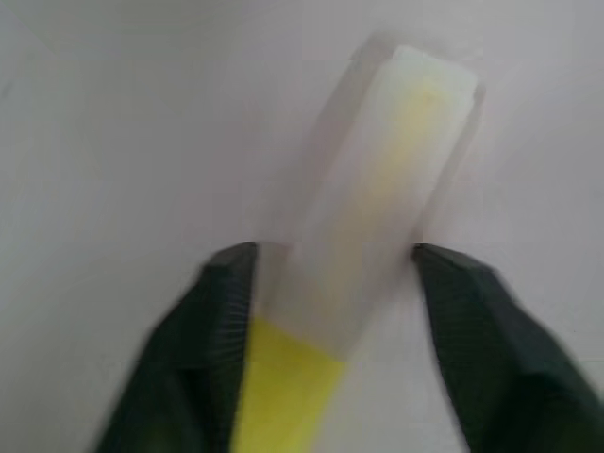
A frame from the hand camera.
Please tell me the depth of the spot at pixel column 458, row 182 as seen from the camera.
Answer:
94 mm
Let me know the depth of the highlighter at column 367, row 246.
Answer:
92 mm
Tell me if the spot at pixel column 297, row 131 is beyond 60 mm from the camera.
Answer:
yes
Is distance camera to the spot at pixel column 311, row 349 smaller than 60 mm?
Answer:
no
What's the distance to the spot at pixel column 380, row 97 from the camera position?
Answer:
97 mm
how far away is the spot at pixel column 311, row 349 from the highlighter at column 367, row 246
Answer:
28 mm
How far off is the spot at pixel column 456, row 252 from whoever took this picture?
Answer:
87 mm
Measure how far the spot at pixel column 297, row 131 and the spot at pixel column 380, row 97 are from each other.
Answer:
23 mm
